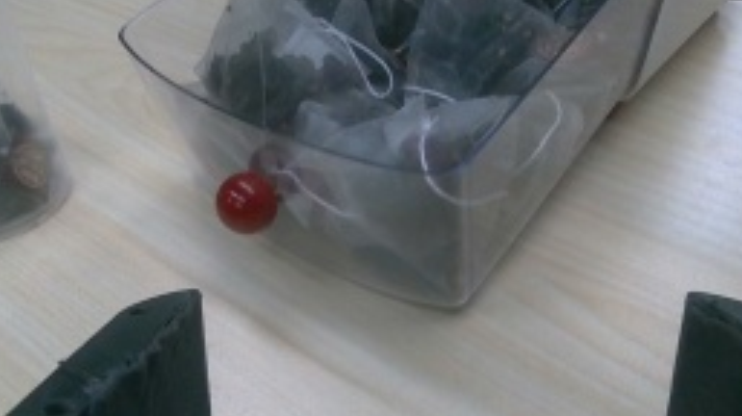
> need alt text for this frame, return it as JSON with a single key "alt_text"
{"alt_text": "Clear plastic drawer with a round red knob, filled with sheer white bags of dark dried material, on a pale wood-grain surface with dark gripper fingers at the bottom corners"}
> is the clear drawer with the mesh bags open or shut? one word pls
Open
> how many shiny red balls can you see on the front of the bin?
There is one shiny red ball.
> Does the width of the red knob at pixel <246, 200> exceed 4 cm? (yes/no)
no
